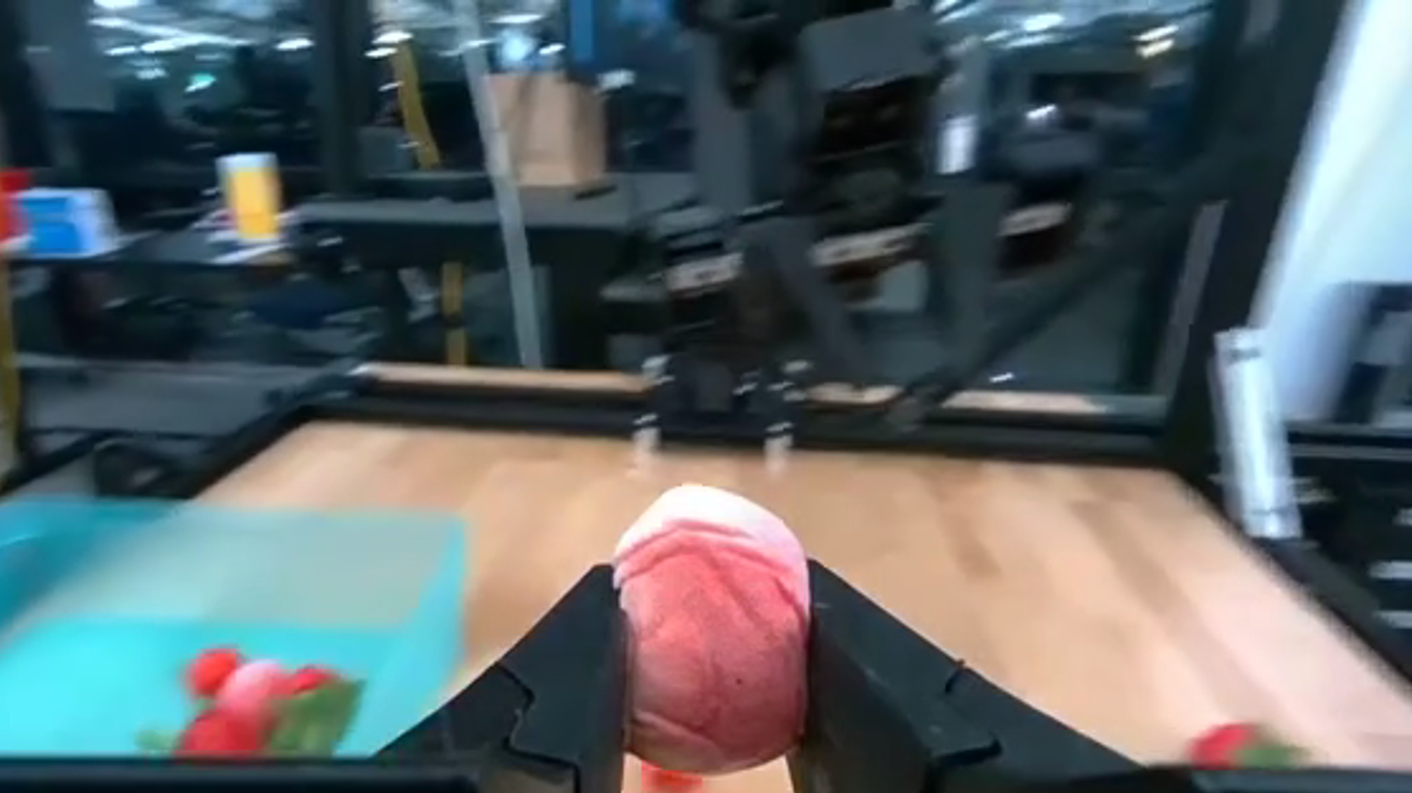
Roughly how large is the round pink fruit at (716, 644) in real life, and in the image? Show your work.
Physical span ≈ 3.2 cm
Opposite edges: (702, 488), (729, 771)
Span in the image = √((729 − 702)² + (771 − 488)²) = 284 px
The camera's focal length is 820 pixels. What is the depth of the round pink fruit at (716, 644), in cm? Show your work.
Distance = focal length × physical span / span in the image = 820 × 3.2 / 284 = 9.2 cm
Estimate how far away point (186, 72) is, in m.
3.38
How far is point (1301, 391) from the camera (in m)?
2.90
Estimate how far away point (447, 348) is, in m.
2.59
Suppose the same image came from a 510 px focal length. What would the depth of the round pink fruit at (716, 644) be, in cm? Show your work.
Distance = focal length × physical span / span in the image = 510 × 3.2 / 284 = 5.7 cm
